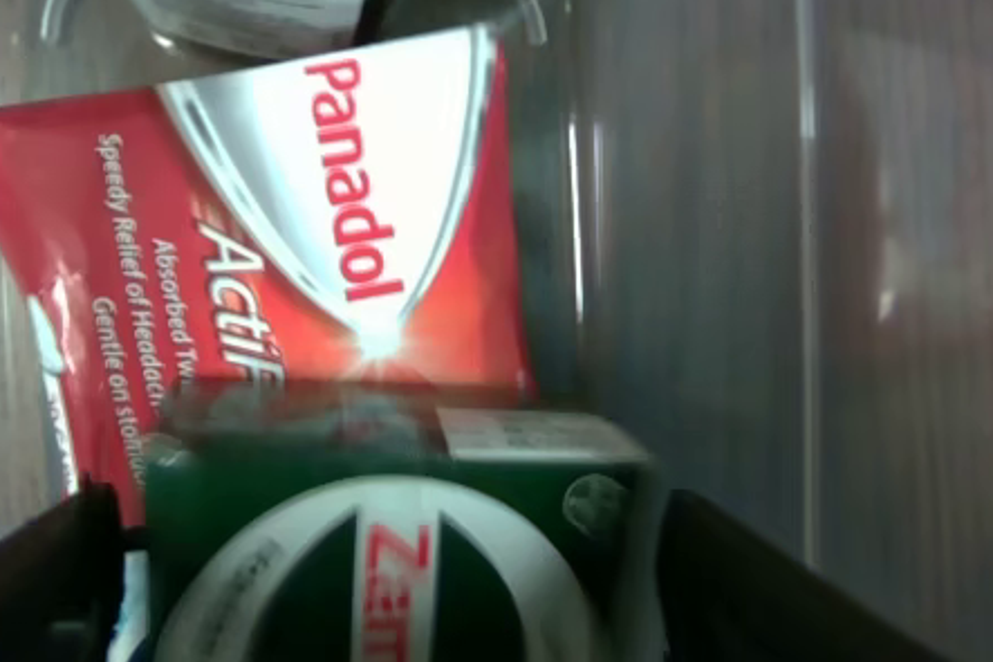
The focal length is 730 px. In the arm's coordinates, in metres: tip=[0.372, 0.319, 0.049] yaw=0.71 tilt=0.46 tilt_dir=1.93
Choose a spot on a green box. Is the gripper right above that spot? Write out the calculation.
Green box: pixel (397, 497)
Where the gripper would land: (388, 546)
Offset right in the picture ≈ -0.002 m
Offset up in the picture ≈ 0.012 m
Picture right, in the arm's axes = (cos(yaw), sin(yaw)) = (cos(0.71), sin(0.71)) = (0.758, 0.652)
Picture up, in the arm's axes = (-sin(yaw), cos(yaw)) = (-0.652, 0.758)
Move = offset right × picture right + offset up × picture up = -0.002 × (0.758, 0.652) + 0.012 × (-0.652, 0.758) = (-0.009, 0.008) m
New position = tip + move = (0.372, 0.319) + (-0.009, 0.008) = (0.363, 0.327) m
Length of the move = √((-0.009)² + 0.008²) = 0.012 m
Lined up (within 0.02 m)? 0.012 < 0.02, so yes
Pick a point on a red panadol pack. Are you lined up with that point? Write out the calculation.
Red panadol pack: pixel (328, 216)
Where the gripper would land: (388, 546)
Offset right in the picture ≈ -0.007 m
Offset up in the picture ≈ 0.044 m
Picture right, in the arm's axes = (cos(yaw), sin(yaw)) = (cos(0.71), sin(0.71)) = (0.758, 0.652)
Picture up, in the arm's axes = (-sin(yaw), cos(yaw)) = (-0.652, 0.758)
Move = offset right × picture right + offset up × picture up = -0.007 × (0.758, 0.652) + 0.044 × (-0.652, 0.758) = (-0.034, 0.029) m
New position = tip + move = (0.372, 0.319) + (-0.034, 0.029) = (0.338, 0.348) m
Length of the move = √((-0.034)² + 0.029²) = 0.045 m
Lined up (within 0.02 m)? 0.045 ≥ 0.02, so no
